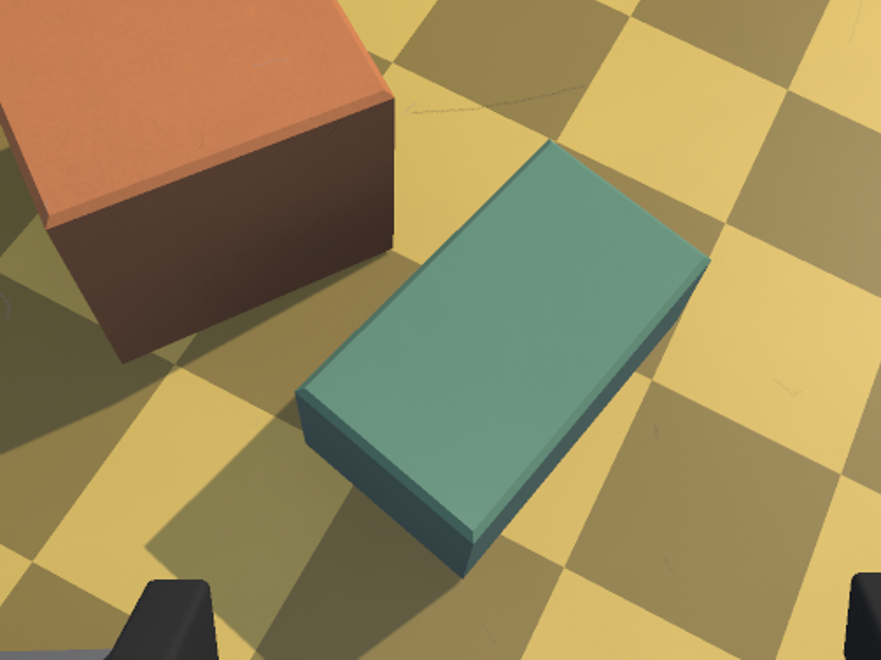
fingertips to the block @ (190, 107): 9.6 cm
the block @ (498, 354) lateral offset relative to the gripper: 0.6 cm to the left
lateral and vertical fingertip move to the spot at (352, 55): 2.9 cm to the left; 4.3 cm up
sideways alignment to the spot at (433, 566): 1.8 cm to the left
